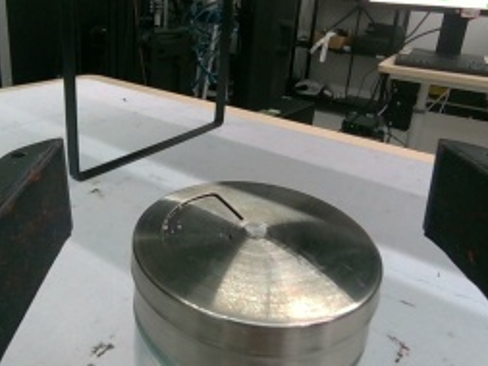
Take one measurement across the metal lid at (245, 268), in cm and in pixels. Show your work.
Physical size ≈ 4.6 cm
Opposite edges: (134, 268), (380, 268)
Apparent size = 380 - 134 = 246 px
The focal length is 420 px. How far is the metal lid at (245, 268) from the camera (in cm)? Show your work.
Depth = focal length × physical size / apparent size = 420 × 4.6 / 246 = 7.9 cm
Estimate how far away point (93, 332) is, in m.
0.185
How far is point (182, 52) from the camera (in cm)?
216.6
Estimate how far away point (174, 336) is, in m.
0.070
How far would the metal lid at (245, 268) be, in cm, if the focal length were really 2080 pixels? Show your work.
Depth = focal length × physical size / apparent size = 2080 × 4.6 / 246 = 38.9 cm
